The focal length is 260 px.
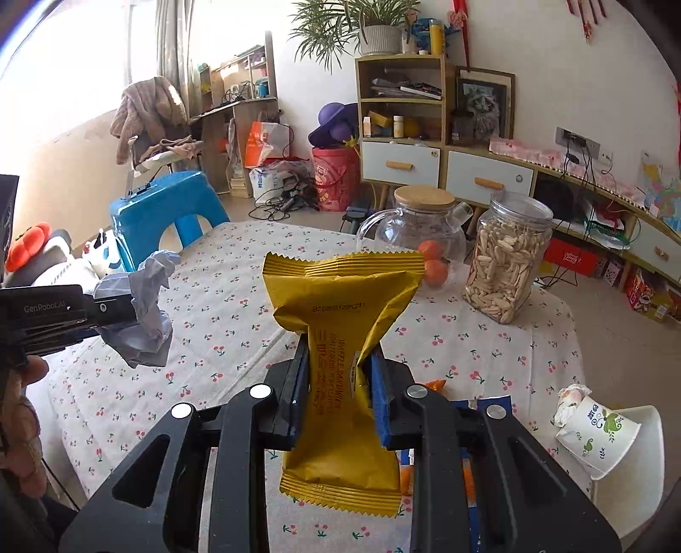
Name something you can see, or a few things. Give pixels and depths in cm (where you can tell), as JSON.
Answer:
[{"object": "crumpled tissue", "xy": [570, 396]}, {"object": "yellow snack wrapper", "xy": [341, 340], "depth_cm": 10.3}, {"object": "glass teapot", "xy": [413, 238]}, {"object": "white seat", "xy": [639, 468]}, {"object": "blue carton", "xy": [504, 402]}, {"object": "paper cup", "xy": [596, 434]}]

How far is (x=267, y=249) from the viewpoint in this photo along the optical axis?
0.475 meters

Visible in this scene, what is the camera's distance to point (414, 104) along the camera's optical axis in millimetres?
1048

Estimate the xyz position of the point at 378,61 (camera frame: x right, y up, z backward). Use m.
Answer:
(0.165, 0.964, -0.861)

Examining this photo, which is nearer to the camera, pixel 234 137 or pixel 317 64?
pixel 317 64

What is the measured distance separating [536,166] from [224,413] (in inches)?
44.91

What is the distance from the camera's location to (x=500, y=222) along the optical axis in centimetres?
25.5

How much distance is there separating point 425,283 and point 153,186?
731 mm

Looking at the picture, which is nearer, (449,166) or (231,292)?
(231,292)

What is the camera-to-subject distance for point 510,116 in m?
0.857

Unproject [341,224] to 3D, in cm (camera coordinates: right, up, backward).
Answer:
(0.3, 26.3, -127.4)

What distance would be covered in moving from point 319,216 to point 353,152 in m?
0.384

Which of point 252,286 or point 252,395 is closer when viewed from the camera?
point 252,395

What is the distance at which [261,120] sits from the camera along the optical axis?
1.553m

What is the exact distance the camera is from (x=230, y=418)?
0.063 metres

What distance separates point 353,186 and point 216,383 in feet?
4.165

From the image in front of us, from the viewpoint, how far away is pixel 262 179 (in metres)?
1.555

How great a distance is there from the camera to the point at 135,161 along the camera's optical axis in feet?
4.335
